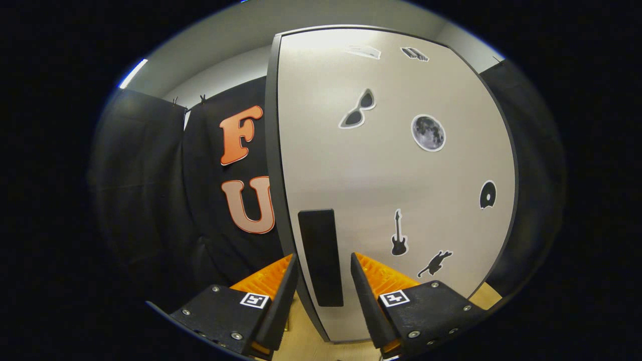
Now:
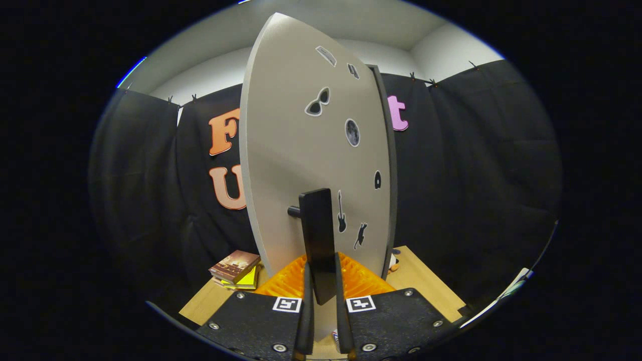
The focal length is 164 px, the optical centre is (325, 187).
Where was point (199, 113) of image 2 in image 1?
[209, 116]
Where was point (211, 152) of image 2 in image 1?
[223, 161]
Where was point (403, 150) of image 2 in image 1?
hidden
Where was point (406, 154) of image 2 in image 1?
hidden
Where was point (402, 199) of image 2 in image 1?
hidden
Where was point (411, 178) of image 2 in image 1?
hidden
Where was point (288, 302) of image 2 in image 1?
on the gripper
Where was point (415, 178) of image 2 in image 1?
hidden
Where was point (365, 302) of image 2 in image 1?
on the gripper
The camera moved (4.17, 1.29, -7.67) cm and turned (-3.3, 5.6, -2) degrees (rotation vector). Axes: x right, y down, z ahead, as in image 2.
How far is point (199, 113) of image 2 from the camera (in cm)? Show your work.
Match in image 1: (209, 116)
Lens distortion: too large to triangulate
Depth by eye ≈ 71.1 cm
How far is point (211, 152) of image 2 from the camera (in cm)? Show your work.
Match in image 1: (223, 161)
Lens distortion: too large to triangulate
Depth by eye ≈ 76.3 cm
